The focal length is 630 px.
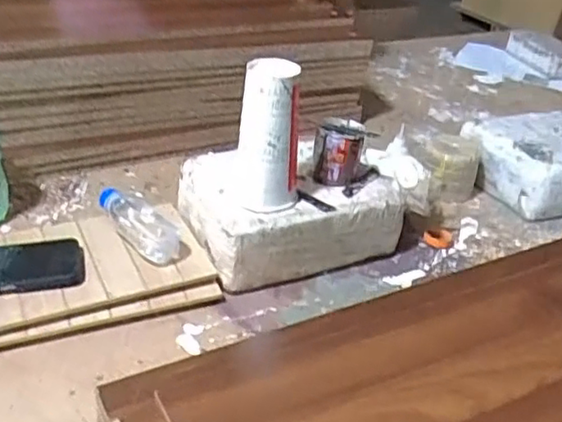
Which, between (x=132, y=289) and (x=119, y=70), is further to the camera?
(x=119, y=70)

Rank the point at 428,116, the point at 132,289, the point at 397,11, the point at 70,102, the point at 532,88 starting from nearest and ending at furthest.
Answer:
the point at 132,289 < the point at 70,102 < the point at 428,116 < the point at 532,88 < the point at 397,11

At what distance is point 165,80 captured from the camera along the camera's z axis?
1029 millimetres

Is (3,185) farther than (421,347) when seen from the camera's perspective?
Yes

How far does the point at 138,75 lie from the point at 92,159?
158 millimetres

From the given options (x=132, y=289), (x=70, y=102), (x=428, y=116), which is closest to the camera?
(x=132, y=289)

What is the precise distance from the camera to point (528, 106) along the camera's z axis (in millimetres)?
1555

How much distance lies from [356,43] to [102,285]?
66.7 cm

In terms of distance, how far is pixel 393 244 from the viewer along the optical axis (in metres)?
0.889

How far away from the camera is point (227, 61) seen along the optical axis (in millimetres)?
1044

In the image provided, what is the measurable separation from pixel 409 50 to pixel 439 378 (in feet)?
4.174

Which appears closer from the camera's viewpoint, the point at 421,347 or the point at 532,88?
the point at 421,347

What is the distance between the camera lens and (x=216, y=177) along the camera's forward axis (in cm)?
84.1

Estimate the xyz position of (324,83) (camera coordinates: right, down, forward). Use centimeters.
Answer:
(8.2, -24.1, 119.5)

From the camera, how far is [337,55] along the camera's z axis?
45.57 inches

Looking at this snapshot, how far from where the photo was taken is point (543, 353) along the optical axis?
0.610 metres

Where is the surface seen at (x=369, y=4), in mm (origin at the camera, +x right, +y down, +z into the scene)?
(344, -807, 2455)

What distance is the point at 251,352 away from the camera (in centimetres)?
61.1

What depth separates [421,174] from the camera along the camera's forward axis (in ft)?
3.010

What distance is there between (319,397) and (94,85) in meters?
0.655

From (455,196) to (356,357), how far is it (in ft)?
1.825

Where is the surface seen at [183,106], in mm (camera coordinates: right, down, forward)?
(-165, -178, 1072)

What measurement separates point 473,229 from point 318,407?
561mm
